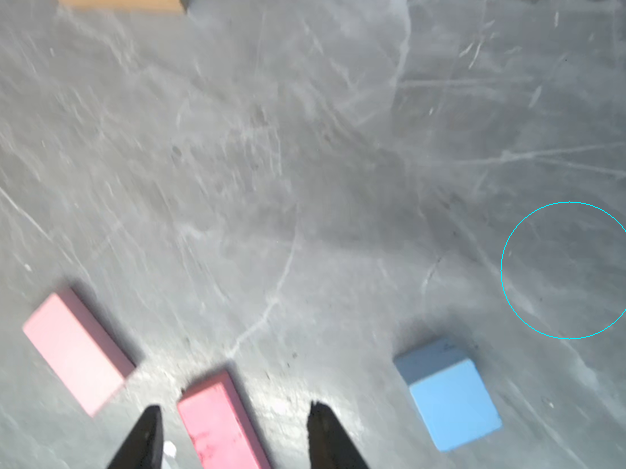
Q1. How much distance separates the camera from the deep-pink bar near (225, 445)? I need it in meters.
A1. 0.200

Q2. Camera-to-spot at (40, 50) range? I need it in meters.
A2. 0.197

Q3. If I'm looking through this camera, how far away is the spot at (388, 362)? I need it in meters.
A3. 0.216

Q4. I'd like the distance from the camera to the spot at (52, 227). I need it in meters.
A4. 0.203

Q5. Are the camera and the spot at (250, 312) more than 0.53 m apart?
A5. no

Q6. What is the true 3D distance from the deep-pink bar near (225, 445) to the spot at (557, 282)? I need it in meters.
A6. 0.182

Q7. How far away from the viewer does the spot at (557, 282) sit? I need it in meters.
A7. 0.217

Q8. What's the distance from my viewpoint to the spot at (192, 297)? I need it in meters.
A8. 0.209

